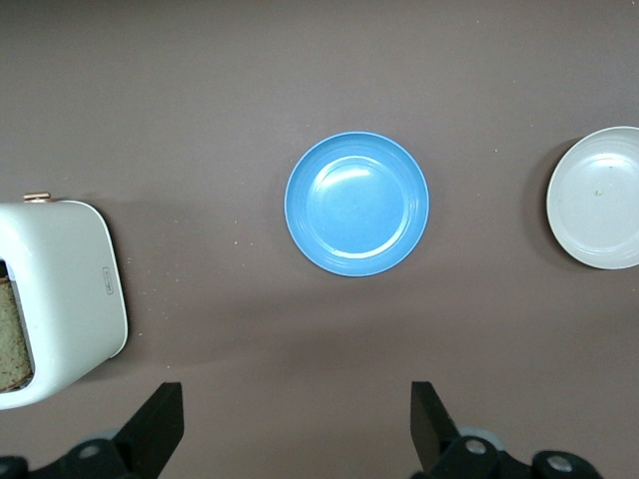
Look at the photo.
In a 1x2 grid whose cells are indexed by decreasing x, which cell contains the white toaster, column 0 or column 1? Column 1.
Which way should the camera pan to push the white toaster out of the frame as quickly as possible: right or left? Right.
